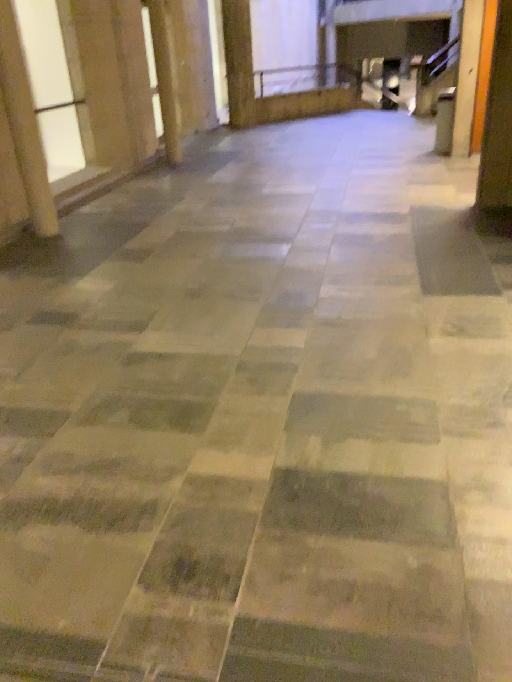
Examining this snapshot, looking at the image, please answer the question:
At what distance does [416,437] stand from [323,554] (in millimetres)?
690

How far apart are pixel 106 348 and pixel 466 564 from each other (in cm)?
200

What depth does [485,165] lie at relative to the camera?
15.2 ft

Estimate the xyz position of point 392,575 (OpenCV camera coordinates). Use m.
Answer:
(0.39, 0.68, 1.60)

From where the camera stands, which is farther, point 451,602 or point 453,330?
point 453,330

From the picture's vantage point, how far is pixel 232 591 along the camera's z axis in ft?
5.17

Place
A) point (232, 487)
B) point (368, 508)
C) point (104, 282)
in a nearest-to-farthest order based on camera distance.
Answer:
1. point (368, 508)
2. point (232, 487)
3. point (104, 282)

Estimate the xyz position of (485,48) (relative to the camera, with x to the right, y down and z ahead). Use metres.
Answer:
(1.83, -2.26, 4.50)

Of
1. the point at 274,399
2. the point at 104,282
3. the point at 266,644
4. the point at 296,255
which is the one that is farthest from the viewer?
the point at 296,255

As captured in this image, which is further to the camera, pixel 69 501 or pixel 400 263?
pixel 400 263

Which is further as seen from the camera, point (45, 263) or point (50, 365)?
point (45, 263)

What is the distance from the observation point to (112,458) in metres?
2.15

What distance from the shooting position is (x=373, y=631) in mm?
1450

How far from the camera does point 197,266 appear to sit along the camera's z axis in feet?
13.3

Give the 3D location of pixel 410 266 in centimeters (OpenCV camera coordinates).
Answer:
(105, -45, 384)

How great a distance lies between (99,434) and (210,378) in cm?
58

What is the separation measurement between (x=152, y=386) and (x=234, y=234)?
7.78 feet

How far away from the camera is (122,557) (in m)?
1.71

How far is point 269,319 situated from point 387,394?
3.07 ft

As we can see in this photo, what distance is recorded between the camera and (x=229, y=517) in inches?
72.4

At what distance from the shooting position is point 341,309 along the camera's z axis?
3252 millimetres

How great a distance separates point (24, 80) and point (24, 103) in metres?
0.19

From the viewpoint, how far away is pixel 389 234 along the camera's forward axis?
4.48 meters
